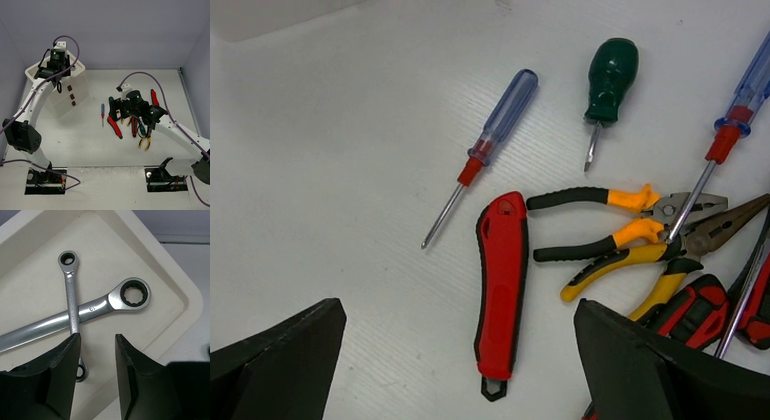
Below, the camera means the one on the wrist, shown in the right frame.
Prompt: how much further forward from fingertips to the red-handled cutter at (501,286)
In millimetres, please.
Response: Close to 100 mm.

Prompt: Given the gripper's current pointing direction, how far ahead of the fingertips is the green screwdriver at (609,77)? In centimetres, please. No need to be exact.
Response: 21 cm in the pointing direction.

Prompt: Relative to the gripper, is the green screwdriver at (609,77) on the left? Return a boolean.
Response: false

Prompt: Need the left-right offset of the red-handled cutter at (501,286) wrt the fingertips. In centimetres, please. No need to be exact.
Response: 3 cm to the right.

